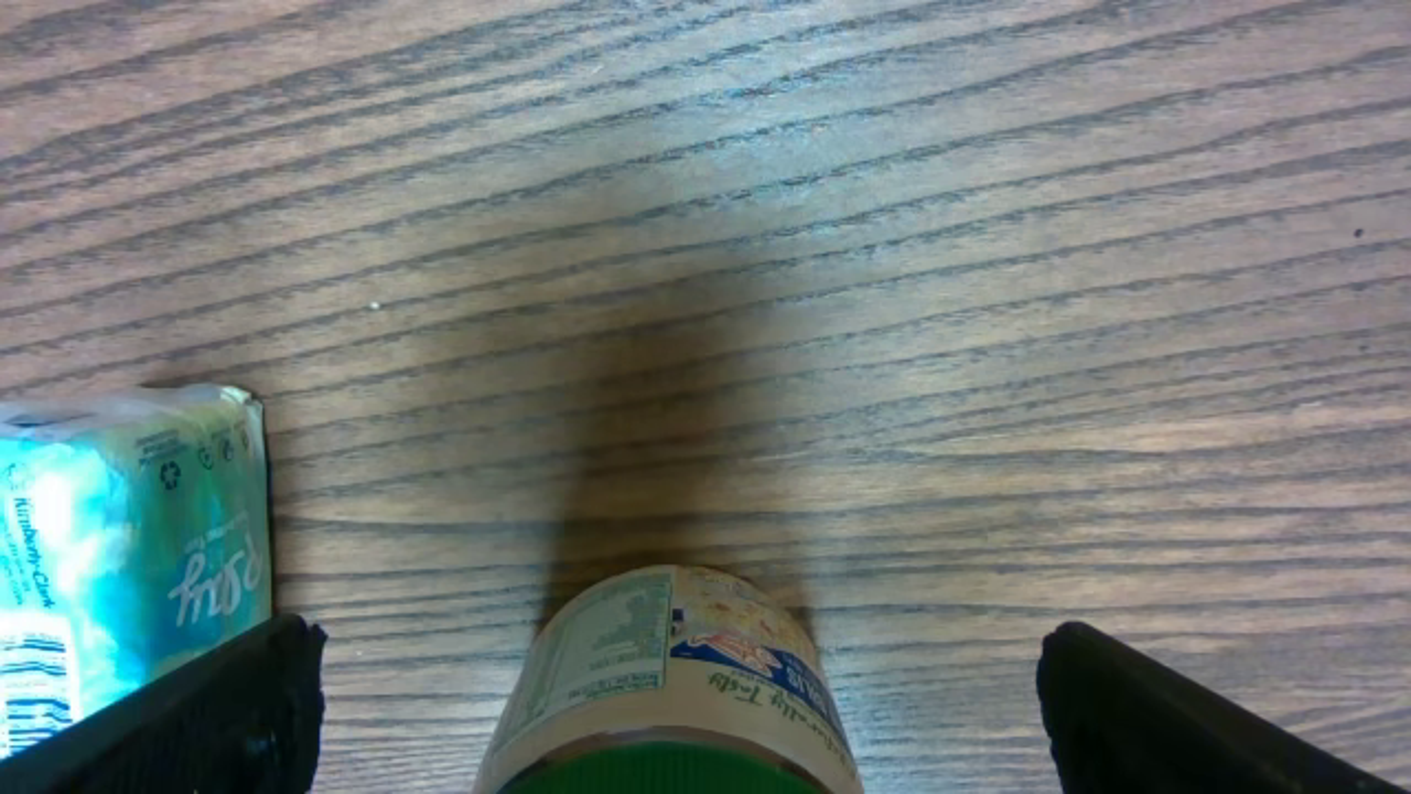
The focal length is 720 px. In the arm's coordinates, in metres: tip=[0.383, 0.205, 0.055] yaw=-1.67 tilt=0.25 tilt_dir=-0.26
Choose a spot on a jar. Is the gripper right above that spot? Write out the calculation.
Jar: pixel (673, 698)
Where the gripper would land: (688, 507)
Offset right in the picture ≈ -0.002 m
Offset up in the picture ≈ -0.015 m
Picture right, in the arm's axes = (cos(yaw), sin(yaw)) = (cos(-1.67), sin(-1.67)) = (-0.099, -0.995)
Picture up, in the arm's axes = (-sin(yaw), cos(yaw)) = (0.995, -0.099)
Move = offset right × picture right + offset up × picture up = -0.002 × (-0.099, -0.995) + (-0.015) × (0.995, -0.099) = (-0.015, 0.003) m
New position = tip + move = (0.383, 0.205) + (-0.015, 0.003) = (0.368, 0.208) m
Length of the move = √((-0.015)² + 0.003²) = 0.015 m
Lined up (within 0.02 m)? 0.015 < 0.02, so yes
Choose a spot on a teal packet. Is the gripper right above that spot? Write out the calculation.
Teal packet: pixel (135, 486)
Where the gripper would land: (688, 507)
Offset right in the picture ≈ -0.085 m
Offset up in the picture ≈ 0.018 m
Picture right, in the arm's axes = (cos(yaw), sin(yaw)) = (cos(-1.67), sin(-1.67)) = (-0.099, -0.995)
Picture up, in the arm's axes = (-sin(yaw), cos(yaw)) = (0.995, -0.099)
Move = offset right × picture right + offset up × picture up = -0.085 × (-0.099, -0.995) + 0.018 × (0.995, -0.099) = (0.026, 0.083) m
New position = tip + move = (0.383, 0.205) + (0.026, 0.083) = (0.409, 0.288) m
Length of the move = √(0.026² + 0.083²) = 0.087 m
Lined up (within 0.02 m)? 0.087 ≥ 0.02, so no
